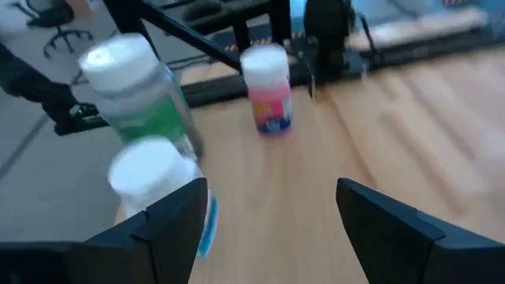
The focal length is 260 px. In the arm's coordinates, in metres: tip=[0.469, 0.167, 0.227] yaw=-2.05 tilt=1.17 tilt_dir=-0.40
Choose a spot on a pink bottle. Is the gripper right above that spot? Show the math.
Pink bottle: at (263, 59)
Spot straight below the gripper: (290, 263)
Error right in the image ≈ -0.001 m
Error up in the image ≈ 0.129 m
Image right, in the arm's axes = (cos(yaw), sin(yaw)) = (cos(-2.05), sin(-2.05)) = (-0.461, -0.887)
Image up, in the arm's axes = (-sin(yaw), cos(yaw)) = (0.887, -0.461)
Move = error right · image right + error up · image up = -0.001 · (-0.461, -0.887) + 0.129 · (0.887, -0.461) = (0.115, -0.059) m
New position = tip + move = (0.469, 0.167) + (0.115, -0.059) = (0.584, 0.108) m
Distance to move = √(0.115² + (-0.059)²) = 0.129 m
Lined up (within 0.02 m)? 0.129 ≥ 0.02, so no
